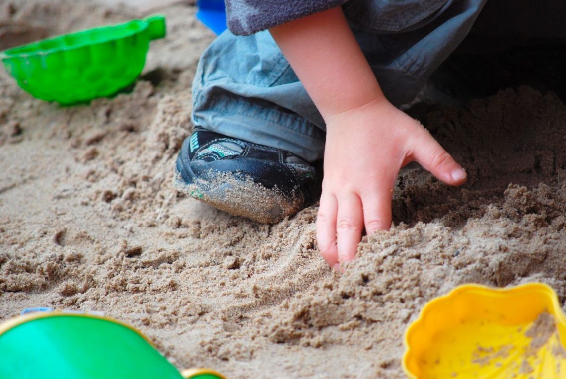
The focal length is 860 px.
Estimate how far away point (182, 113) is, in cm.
72.2
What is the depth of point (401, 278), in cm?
46.0
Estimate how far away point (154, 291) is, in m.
0.530
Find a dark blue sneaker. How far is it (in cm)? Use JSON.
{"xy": [244, 177], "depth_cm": 58.0}
